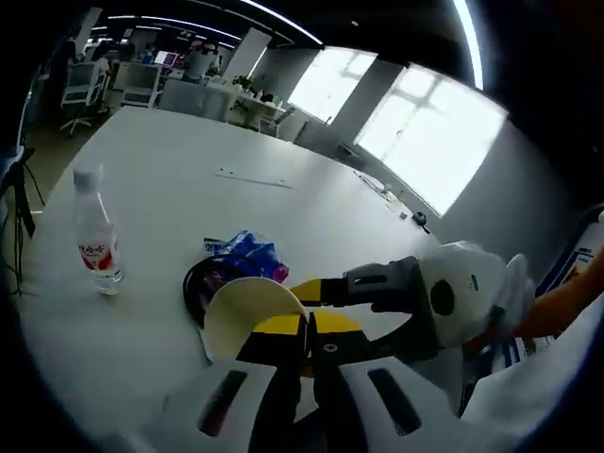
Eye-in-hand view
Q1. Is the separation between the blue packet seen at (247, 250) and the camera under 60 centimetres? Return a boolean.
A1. True

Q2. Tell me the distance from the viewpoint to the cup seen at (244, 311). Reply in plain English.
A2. The cup seen at (244, 311) lies at roughly 11.2 centimetres from the camera.

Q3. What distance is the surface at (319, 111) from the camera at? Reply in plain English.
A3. Measured from the camera, the surface at (319, 111) is 342.1 centimetres away.

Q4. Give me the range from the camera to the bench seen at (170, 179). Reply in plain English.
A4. Along the camera's viewing axis, the bench seen at (170, 179) is 38.1 centimetres out.

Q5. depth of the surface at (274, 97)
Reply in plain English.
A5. The surface at (274, 97) lies at roughly 324.0 centimetres from the camera.

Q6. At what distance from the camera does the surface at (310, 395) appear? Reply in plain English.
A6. The camera is separated from the surface at (310, 395) by 20.2 centimetres.

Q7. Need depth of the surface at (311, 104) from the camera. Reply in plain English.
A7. The surface at (311, 104) is at a depth of 354.5 centimetres.

